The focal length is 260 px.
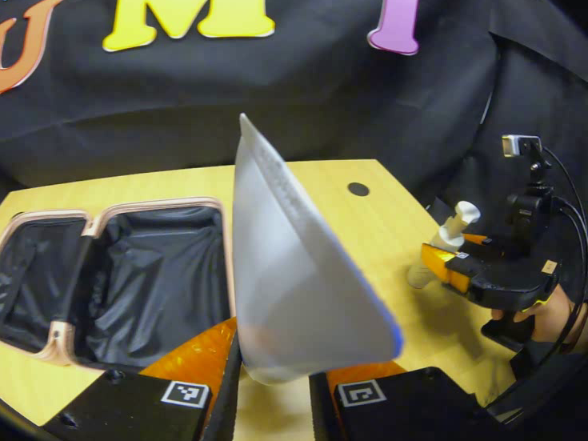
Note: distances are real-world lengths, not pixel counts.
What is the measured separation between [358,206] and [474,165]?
498 millimetres

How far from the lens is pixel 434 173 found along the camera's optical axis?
0.754m

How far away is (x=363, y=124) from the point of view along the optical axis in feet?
1.847

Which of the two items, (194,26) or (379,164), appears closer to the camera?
(194,26)

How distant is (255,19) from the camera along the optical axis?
0.324 metres

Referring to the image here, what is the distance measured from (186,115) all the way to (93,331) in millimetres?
462

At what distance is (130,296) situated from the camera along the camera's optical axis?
284mm

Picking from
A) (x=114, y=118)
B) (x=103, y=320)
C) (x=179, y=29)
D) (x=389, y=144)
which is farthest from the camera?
(x=389, y=144)

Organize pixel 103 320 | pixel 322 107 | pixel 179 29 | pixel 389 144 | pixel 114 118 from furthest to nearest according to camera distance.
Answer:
pixel 389 144, pixel 322 107, pixel 114 118, pixel 179 29, pixel 103 320

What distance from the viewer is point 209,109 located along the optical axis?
0.442m

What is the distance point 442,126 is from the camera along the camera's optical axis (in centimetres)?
60.9

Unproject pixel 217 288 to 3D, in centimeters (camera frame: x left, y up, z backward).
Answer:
(10.2, -10.5, -32.0)

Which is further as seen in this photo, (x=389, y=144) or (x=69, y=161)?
(x=389, y=144)

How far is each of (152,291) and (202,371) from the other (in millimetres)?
272

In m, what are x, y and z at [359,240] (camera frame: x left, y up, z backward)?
(-0.117, -0.041, -0.439)

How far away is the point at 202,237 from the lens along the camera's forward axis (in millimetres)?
379

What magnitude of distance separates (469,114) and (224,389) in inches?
35.01

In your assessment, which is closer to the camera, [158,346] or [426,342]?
[158,346]

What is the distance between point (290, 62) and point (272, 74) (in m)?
0.046

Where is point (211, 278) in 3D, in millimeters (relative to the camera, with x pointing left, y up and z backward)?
(113, -93, -329)

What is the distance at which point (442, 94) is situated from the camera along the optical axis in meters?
0.527

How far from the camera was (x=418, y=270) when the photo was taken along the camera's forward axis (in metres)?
0.359

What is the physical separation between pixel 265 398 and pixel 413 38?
2.644 ft
